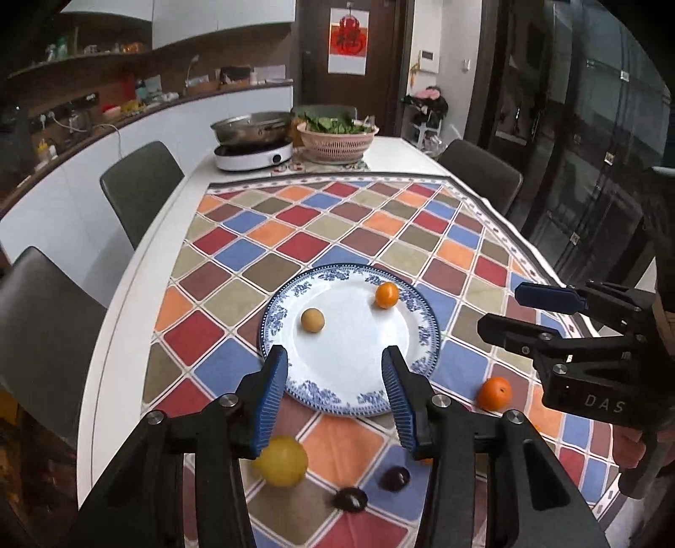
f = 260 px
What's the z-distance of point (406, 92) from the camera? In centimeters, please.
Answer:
171 cm
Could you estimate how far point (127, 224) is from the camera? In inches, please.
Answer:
21 in
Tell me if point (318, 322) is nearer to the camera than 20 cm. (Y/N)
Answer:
N
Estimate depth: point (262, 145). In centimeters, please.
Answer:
63 cm
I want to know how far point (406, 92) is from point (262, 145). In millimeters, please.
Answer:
1856 mm
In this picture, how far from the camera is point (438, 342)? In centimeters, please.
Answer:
29 cm
